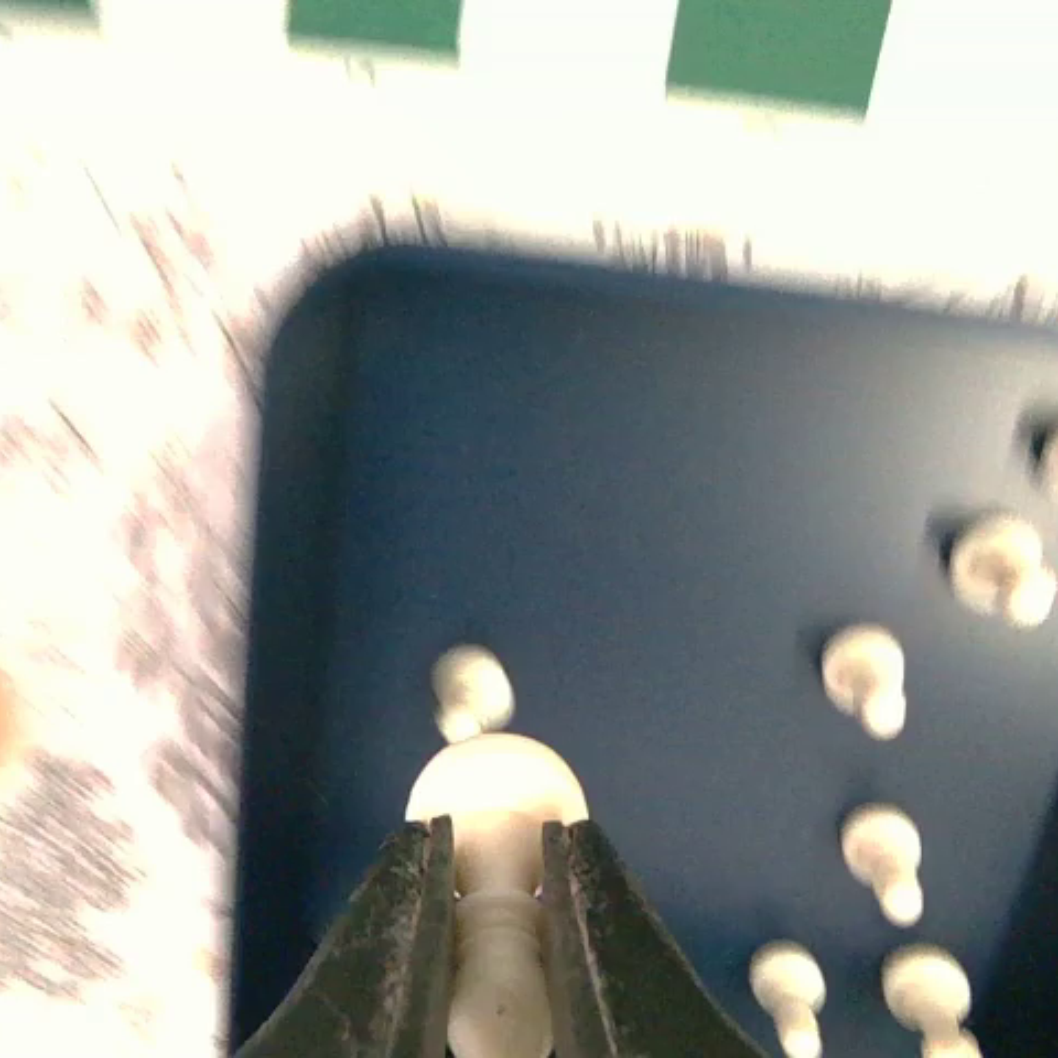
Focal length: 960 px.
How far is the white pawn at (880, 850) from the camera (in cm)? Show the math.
Physical size: about 2.2 cm
Opposite edges: (878, 805), (883, 910)
Apparent size = sqrt((883 - 878)^2 + (910 - 805)^2) = 105 px
Depth = focal length * physical size / apparent size = 960 * 2.2 / 105 = 20.1 cm
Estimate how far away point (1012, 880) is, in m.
0.207
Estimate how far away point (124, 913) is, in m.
0.251
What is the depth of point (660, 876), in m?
0.220
